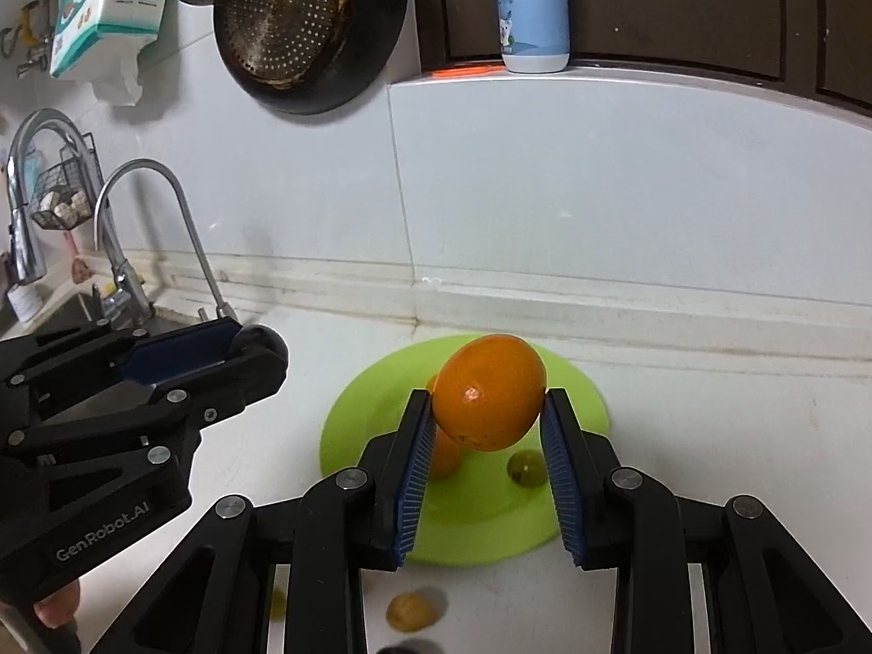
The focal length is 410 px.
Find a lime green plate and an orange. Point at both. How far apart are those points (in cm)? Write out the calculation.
Lime green plate: pixel (479, 516), depth ≈ 24.5 cm
Orange: pixel (490, 386), depth ≈ 10.5 cm
Offset across the image ≈ 12.5 cm
Depth offset = 24.5 - 10.5 = 14.0 cm
Total distance = sqrt(offset across the image^2 + depth offset^2) = sqrt(12.5^2 + 14.0^2) = 18.8 cm
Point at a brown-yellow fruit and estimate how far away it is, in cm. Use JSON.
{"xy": [408, 614], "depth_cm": 17.3}
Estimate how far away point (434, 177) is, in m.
0.367
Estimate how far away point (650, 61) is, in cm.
31.9
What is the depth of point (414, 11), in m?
0.336
